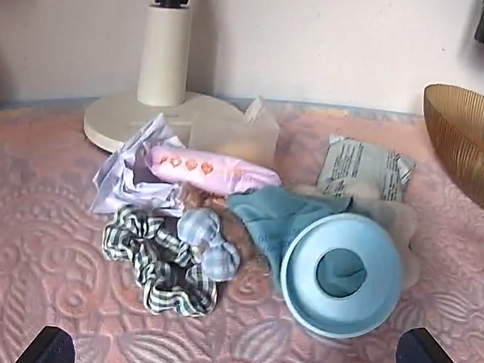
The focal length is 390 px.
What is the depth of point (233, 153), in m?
0.273
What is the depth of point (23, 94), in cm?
40.2
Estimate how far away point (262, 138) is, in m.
0.284
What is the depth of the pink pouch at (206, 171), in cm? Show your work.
Real span ~ 7.2 cm
Opposite edges: (148, 154), (262, 188)
Span in pixels = sqrt((262 - 148)**2 + (188 - 154)**2) = 119 px
Depth = focal length * real span / span in pixels = 390 * 7.2 / 119 = 23.6 cm
